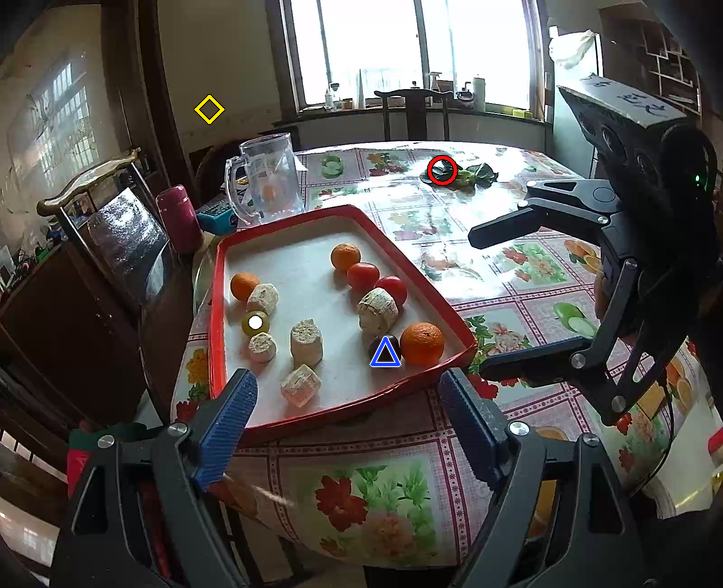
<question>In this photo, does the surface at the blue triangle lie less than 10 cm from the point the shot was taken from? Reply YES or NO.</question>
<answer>NO</answer>
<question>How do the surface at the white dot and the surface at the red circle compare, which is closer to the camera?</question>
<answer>Should be the surface at the white dot.</answer>
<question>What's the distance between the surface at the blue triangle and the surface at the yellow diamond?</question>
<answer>Approximately 191.6 cm.</answer>
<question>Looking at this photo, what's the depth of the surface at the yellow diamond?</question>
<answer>Estimated at 133.1 cm.</answer>
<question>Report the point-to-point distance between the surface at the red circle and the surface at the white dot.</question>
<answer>49.0 cm</answer>
